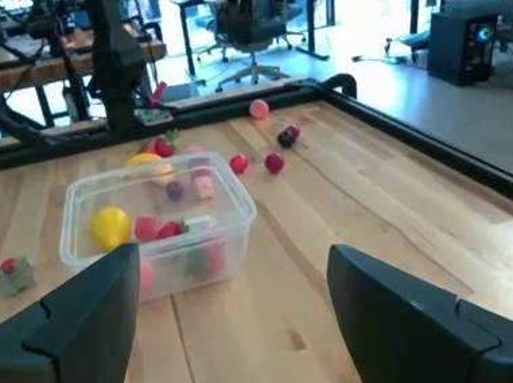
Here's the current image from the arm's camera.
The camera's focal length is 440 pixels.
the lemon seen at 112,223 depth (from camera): 0.45 meters
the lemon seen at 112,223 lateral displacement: 0.11 meters left
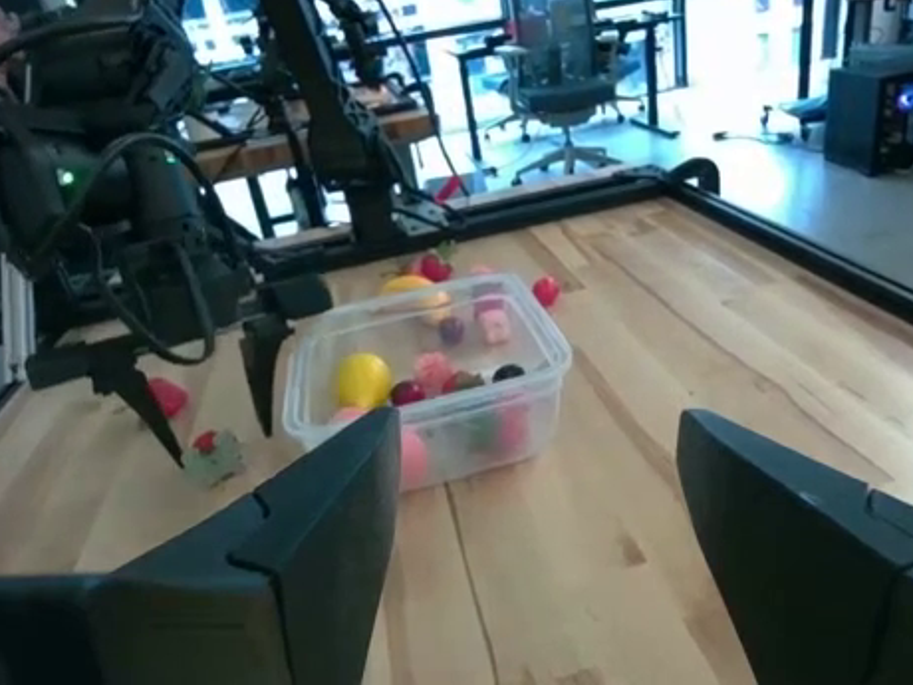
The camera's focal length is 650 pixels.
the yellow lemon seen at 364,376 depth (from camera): 0.44 meters
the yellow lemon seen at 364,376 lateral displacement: 0.10 meters left
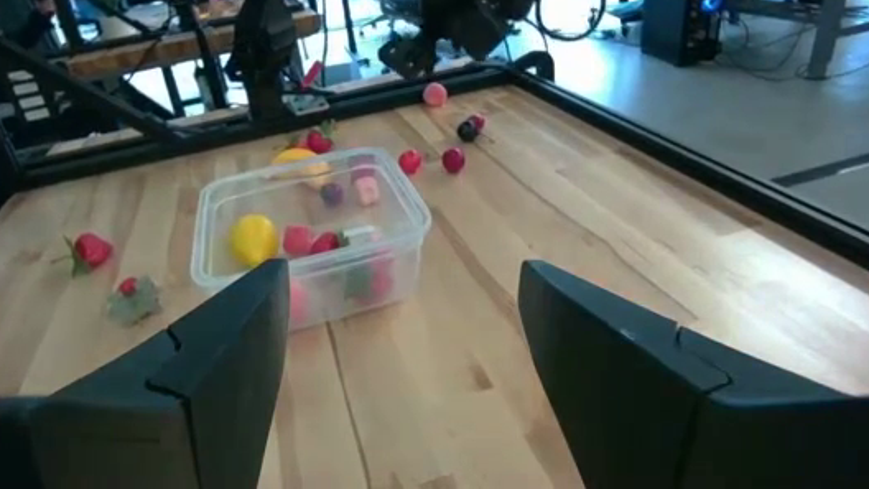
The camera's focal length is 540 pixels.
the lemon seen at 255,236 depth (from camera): 0.45 meters
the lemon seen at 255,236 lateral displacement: 0.11 meters left
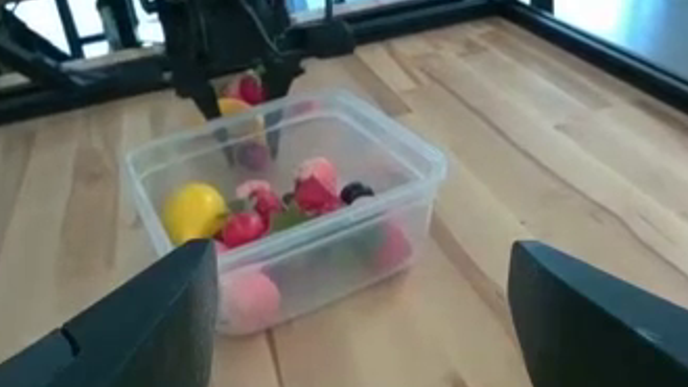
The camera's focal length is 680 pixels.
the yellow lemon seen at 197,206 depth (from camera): 0.43 meters
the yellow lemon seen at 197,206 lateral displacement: 0.09 meters left
